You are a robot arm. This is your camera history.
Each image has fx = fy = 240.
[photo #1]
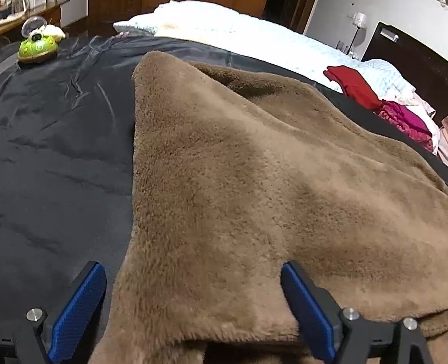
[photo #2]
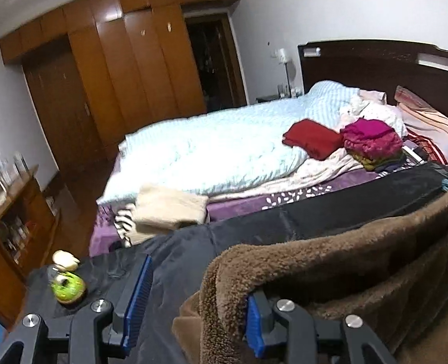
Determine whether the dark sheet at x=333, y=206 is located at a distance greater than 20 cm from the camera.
Yes.
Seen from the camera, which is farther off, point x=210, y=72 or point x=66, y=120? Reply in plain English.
Of point x=210, y=72 and point x=66, y=120, the more distant from the viewpoint is point x=210, y=72.
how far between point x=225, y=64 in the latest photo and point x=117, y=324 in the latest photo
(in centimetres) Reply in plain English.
The estimated distance from point x=117, y=324 in the latest photo to point x=225, y=64 in the latest photo is 439.4 cm.
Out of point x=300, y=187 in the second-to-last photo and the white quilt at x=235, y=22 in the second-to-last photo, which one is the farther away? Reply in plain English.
Of the two, point x=300, y=187 in the second-to-last photo and the white quilt at x=235, y=22 in the second-to-last photo, the farther is the white quilt at x=235, y=22 in the second-to-last photo.
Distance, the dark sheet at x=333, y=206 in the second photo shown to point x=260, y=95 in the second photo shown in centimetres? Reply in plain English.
Between the dark sheet at x=333, y=206 in the second photo shown and point x=260, y=95 in the second photo shown, the distance is 334.5 cm.
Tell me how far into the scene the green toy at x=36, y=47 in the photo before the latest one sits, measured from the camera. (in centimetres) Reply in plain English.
In camera coordinates, the green toy at x=36, y=47 in the photo before the latest one has a depth of 22.4 cm.
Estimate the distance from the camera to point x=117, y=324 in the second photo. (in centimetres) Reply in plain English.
Measured from the camera, point x=117, y=324 in the second photo is 6.2 cm away.
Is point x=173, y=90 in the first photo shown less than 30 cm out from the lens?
Yes.
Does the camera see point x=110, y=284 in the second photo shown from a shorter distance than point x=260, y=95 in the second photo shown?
Yes.
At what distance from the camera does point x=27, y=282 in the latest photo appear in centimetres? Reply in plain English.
Measured from the camera, point x=27, y=282 in the latest photo is 38.9 cm away.
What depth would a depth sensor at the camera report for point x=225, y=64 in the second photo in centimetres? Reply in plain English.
Judging by eye, point x=225, y=64 in the second photo is 390.1 cm from the camera.
